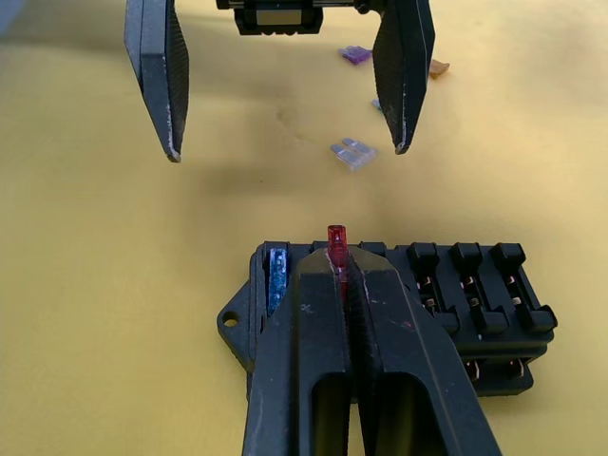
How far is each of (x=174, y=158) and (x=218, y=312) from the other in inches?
2.04

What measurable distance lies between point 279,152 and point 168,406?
11.0cm

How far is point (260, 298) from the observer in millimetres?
112

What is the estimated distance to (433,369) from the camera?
0.059 m

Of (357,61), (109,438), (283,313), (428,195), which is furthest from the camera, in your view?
(357,61)

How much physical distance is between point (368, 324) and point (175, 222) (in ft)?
0.319

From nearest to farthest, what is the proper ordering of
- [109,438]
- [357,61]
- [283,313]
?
[283,313] < [109,438] < [357,61]

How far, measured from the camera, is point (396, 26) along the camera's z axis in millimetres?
129

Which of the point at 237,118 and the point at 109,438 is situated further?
the point at 237,118

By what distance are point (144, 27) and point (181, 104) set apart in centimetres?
2.5

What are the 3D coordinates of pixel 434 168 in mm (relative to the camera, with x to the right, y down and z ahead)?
(62, -27, 173)

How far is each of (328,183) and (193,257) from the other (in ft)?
0.211

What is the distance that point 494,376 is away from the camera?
0.114 m

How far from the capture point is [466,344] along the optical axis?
0.109 meters

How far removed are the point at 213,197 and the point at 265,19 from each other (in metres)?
0.075

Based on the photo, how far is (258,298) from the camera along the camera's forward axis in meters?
0.112

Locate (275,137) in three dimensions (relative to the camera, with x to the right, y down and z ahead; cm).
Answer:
(-1.2, -4.2, 17.5)

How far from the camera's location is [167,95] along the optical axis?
0.117 metres

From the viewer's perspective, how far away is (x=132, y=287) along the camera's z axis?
124mm

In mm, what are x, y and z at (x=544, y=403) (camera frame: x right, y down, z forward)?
(77, 56, 115)

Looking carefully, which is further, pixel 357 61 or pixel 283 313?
pixel 357 61

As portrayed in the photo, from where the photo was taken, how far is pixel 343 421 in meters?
0.061

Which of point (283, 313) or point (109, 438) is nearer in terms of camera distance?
point (283, 313)
